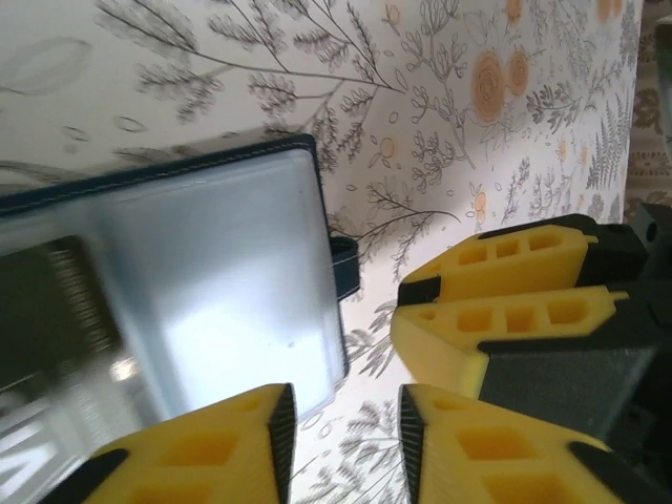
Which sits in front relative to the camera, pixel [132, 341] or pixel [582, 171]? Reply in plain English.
Pixel [132, 341], I think.
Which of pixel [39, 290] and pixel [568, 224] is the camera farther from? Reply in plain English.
Looks like pixel [568, 224].
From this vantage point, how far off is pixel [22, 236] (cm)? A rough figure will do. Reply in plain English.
Pixel [22, 236] sits about 9 centimeters away.
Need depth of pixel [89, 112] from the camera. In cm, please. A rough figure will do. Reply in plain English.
About 10 centimeters.
